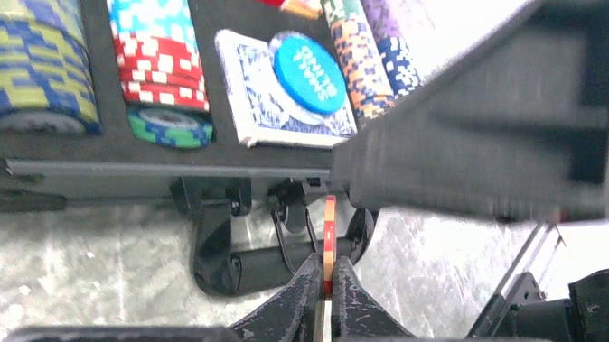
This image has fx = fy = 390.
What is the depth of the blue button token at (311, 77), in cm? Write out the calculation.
Actual span ≈ 5.0 cm
Edges: (279, 42), (340, 109)
Span in pixels = √((340 - 279)² + (109 - 42)²) = 91 px
Depth = focal length · actual span / span in pixels = 390 · 5.0 / 91 = 21.4 cm
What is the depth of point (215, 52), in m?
0.213
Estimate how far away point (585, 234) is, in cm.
62.9
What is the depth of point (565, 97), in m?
0.111
